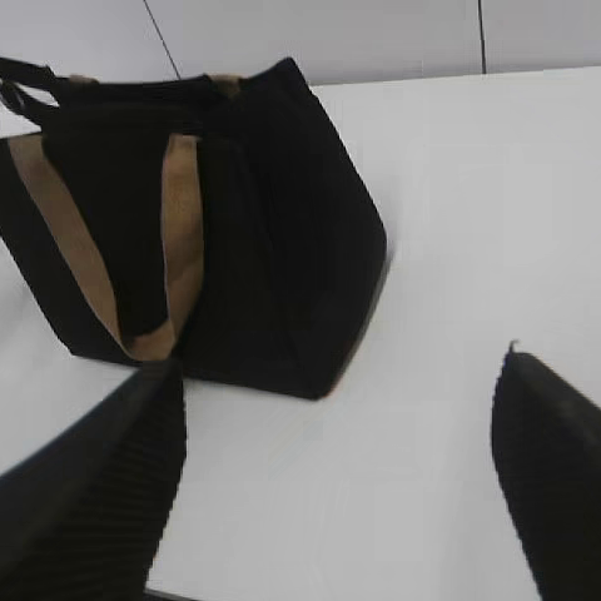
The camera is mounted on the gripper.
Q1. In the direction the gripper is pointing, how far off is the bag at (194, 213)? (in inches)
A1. Approximately 9.6 in.

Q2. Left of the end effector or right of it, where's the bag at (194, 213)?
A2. Left.

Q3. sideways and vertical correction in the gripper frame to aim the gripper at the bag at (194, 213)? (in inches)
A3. Left by 3.1 in / down by 1.6 in.

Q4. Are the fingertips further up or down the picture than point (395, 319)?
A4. Down.

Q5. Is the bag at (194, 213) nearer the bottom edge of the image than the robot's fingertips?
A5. No.

